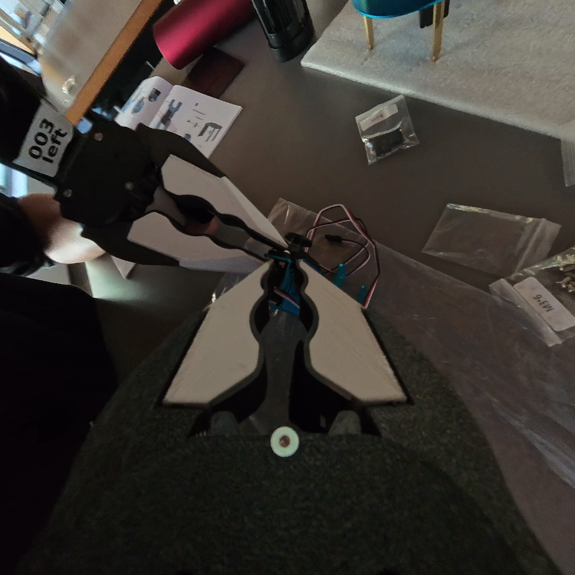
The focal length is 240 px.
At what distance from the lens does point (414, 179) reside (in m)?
0.188

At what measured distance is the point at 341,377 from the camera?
0.227 feet

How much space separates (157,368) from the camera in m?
0.072

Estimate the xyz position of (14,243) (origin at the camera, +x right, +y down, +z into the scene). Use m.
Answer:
(-0.333, -0.054, 0.295)

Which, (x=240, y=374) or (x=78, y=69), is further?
(x=78, y=69)

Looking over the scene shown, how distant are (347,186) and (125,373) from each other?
32.4 cm

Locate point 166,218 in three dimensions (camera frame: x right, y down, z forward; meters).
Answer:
(-0.080, -0.046, 0.160)

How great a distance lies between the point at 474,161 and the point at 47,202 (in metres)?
0.469

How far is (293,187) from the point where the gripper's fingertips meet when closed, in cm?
12.6

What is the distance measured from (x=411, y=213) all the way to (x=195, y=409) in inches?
7.41

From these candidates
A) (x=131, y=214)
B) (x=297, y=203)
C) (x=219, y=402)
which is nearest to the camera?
(x=219, y=402)

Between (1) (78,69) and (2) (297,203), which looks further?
(1) (78,69)

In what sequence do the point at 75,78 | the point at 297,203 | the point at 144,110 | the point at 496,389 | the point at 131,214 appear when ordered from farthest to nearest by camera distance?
the point at 75,78
the point at 144,110
the point at 297,203
the point at 131,214
the point at 496,389

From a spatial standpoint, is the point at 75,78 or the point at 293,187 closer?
the point at 293,187

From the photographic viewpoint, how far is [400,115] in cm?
20.5

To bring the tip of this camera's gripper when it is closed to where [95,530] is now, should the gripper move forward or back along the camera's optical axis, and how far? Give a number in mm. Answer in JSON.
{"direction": "back", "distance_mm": 112}

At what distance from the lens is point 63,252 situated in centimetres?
34.7

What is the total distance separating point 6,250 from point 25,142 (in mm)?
249

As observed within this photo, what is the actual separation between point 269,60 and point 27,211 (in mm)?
369

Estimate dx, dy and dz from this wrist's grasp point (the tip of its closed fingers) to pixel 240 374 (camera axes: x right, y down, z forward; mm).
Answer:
(-13, 40, -82)

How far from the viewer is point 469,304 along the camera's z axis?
0.150 metres

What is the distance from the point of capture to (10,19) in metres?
3.596

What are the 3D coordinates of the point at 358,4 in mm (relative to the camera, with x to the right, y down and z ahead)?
(58, -231, 197)

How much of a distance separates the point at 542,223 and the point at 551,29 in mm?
145

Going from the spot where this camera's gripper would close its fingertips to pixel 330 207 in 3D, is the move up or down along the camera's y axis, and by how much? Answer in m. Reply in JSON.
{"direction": "up", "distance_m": 0.057}

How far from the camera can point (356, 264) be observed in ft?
0.627

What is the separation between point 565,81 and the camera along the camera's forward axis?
155 millimetres
